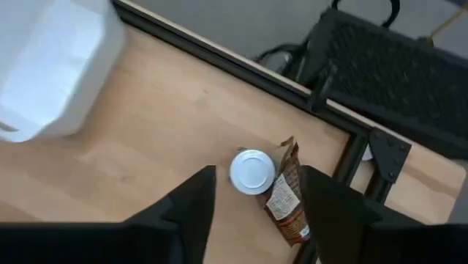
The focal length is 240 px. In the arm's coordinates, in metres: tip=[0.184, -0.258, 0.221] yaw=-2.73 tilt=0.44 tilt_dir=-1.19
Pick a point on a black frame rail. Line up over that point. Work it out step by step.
Black frame rail: pixel (389, 147)
Where the gripper would land: (243, 161)
Error right in the image ≈ 0.208 m
Error up in the image ≈ 0.016 m
Image right, in the arm's axes = (cos(yaw), sin(yaw)) = (cos(-2.73), sin(-2.73)) = (-0.916, -0.400)
Image up, in the arm's axes = (-sin(yaw), cos(yaw)) = (0.400, -0.916)
Move = error right × image right + error up × image up = 0.208 × (-0.916, -0.400) + 0.016 × (0.400, -0.916) = (-0.184, -0.098) m
Goal = tip + move = (0.184, -0.258) + (-0.184, -0.098) = (0.000, -0.356) m
Length of the move = √((-0.184)² + (-0.098)²) = 0.208 m
Lined up before the move (within 0.02 m)? 0.208 ≥ 0.02, so no
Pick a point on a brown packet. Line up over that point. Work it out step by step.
Brown packet: pixel (280, 200)
Where the gripper would land: (243, 161)
Error right in the image ≈ 0.048 m
Error up in the image ≈ -0.049 m
Image right, in the arm's axes = (cos(yaw), sin(yaw)) = (cos(-2.73), sin(-2.73)) = (-0.916, -0.400)
Image up, in the arm's axes = (-sin(yaw), cos(yaw)) = (0.400, -0.916)
Move = error right × image right + error up × image up = 0.048 × (-0.916, -0.400) + (-0.049) × (0.400, -0.916) = (-0.064, 0.026) m
Goal = tip + move = (0.184, -0.258) + (-0.064, 0.026) = (0.120, -0.232) m
Length of the move = √((-0.064)² + 0.026²) = 0.069 m
Lined up before the move (within 0.02 m)? 0.069 ≥ 0.02, so no
